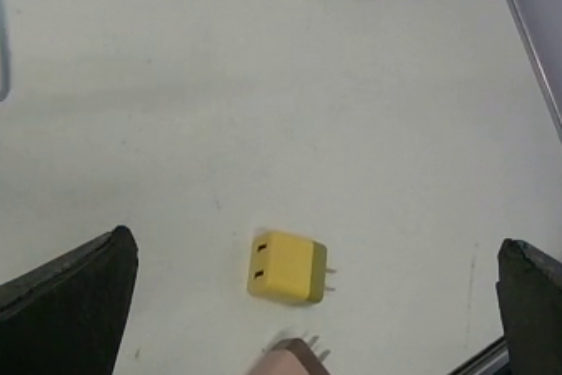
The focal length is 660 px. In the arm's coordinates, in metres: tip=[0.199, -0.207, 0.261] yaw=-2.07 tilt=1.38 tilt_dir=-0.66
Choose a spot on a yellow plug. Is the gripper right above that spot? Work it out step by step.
Yellow plug: at (289, 264)
Spot straight below the gripper: (1, 364)
Gap right in the image ≈ 0.152 m
Gap up in the image ≈ 0.078 m
Image right, in the arm's axes = (cos(yaw), sin(yaw)) = (cos(-2.07), sin(-2.07)) = (-0.479, -0.878)
Image up, in the arm's axes = (-sin(yaw), cos(yaw)) = (0.878, -0.479)
Move = gap right · image right + gap up · image up = 0.152 · (-0.479, -0.878) + 0.078 · (0.878, -0.479) = (-0.004, -0.171) m
Target = tip + move = (0.199, -0.207) + (-0.004, -0.171) = (0.195, -0.378) m
Length of the move = √((-0.004)² + (-0.171)²) = 0.171 m
Lined up (within 0.02 m)? 0.171 ≥ 0.02, so no
